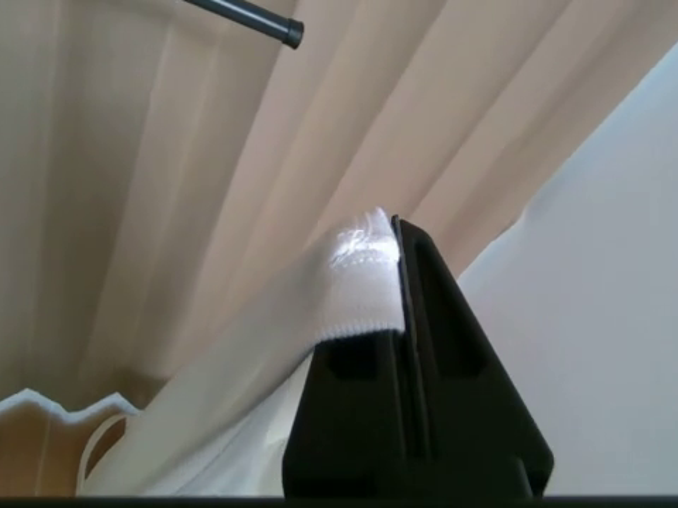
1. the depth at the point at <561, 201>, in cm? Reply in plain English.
The depth of the point at <561, 201> is 95.3cm.
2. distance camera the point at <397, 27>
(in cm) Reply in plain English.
The estimated depth of the point at <397, 27> from the camera is 64.9cm.
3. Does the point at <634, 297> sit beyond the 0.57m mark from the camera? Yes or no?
Yes
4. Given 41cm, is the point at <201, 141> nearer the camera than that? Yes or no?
No
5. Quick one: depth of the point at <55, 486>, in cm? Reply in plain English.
The distance from the camera to the point at <55, 486> is 111.7cm.
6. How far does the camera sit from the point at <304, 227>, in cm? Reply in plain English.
The camera is separated from the point at <304, 227> by 92.9cm.
